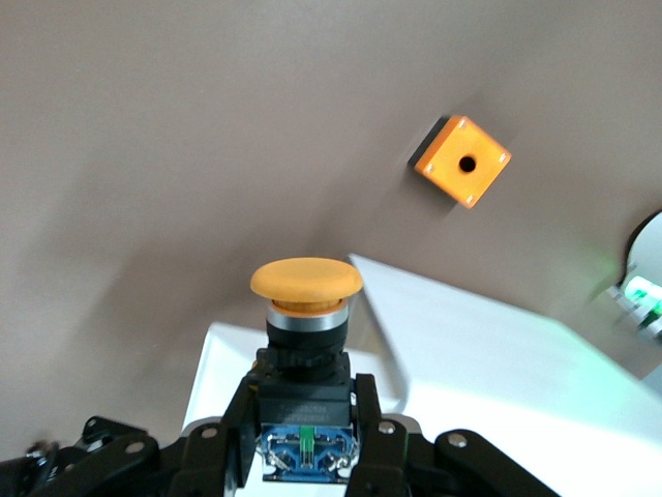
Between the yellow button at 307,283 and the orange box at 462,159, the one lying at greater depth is the orange box.
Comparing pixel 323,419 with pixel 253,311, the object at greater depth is pixel 253,311.
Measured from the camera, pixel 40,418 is 0.576 m away.
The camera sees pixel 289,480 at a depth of 0.143 m.
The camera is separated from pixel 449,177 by 0.456 m.
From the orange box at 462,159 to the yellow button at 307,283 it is 0.377 m.
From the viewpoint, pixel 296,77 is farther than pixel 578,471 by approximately 0.137 m.
